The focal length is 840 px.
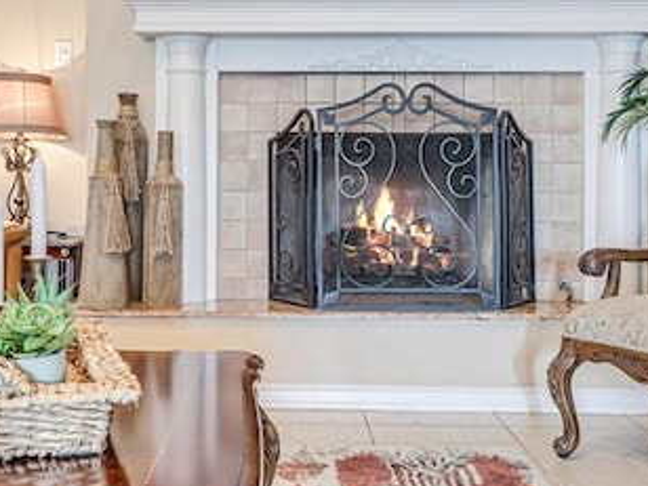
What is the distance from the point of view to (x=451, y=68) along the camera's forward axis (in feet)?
10.8

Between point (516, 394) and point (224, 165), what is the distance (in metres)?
1.43

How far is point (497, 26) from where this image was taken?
3114 mm

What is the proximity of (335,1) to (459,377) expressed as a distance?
148 cm

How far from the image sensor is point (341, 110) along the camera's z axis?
3.33 metres

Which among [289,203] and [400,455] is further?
[289,203]

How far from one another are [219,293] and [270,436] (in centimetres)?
185

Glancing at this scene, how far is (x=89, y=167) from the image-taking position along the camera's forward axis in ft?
10.8

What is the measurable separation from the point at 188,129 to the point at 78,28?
829 millimetres

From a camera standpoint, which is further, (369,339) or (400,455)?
(369,339)

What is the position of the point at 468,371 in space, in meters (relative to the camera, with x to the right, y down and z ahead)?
(0.53, 0.47, 3.15)

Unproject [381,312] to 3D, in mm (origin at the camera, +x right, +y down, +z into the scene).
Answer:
(212, 254, 3124)

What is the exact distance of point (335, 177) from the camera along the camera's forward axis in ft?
11.0

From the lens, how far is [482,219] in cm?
332

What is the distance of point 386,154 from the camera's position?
11.0ft

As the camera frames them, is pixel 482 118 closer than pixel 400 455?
No

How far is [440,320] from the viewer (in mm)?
3111

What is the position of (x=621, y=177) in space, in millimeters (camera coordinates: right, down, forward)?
(1131, -251, 3219)

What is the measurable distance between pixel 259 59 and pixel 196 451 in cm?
240

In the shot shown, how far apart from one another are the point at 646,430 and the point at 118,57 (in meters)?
2.40

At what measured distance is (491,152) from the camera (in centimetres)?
330
